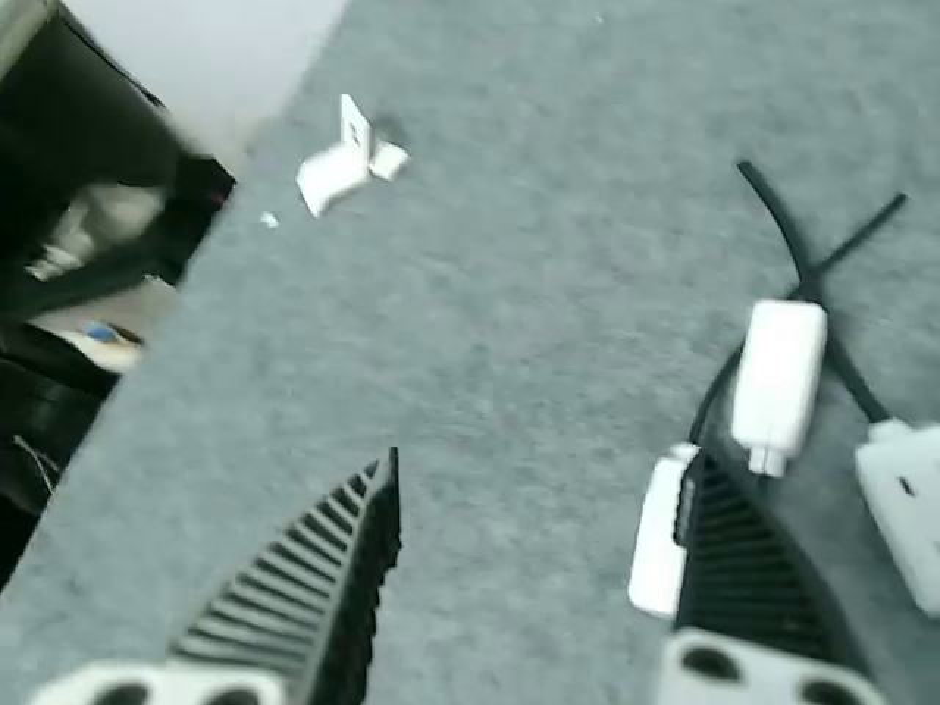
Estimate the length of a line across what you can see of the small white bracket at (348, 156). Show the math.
Actual size ≈ 5.8 cm
Edges: (304, 201), (374, 130)
Size in the image = √((374 - 304)² + (201 - 130)²) = 100 px
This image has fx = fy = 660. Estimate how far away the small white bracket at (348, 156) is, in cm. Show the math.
Depth = focal length × actual size / size in the image = 660 × 5.8 / 100 = 38.3 cm
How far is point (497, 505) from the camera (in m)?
0.269
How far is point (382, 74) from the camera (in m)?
0.412
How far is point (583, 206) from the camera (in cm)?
30.7
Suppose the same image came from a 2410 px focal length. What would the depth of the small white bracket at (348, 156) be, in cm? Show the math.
Depth = focal length × actual size / size in the image = 2410 × 5.8 / 100 = 139.8 cm
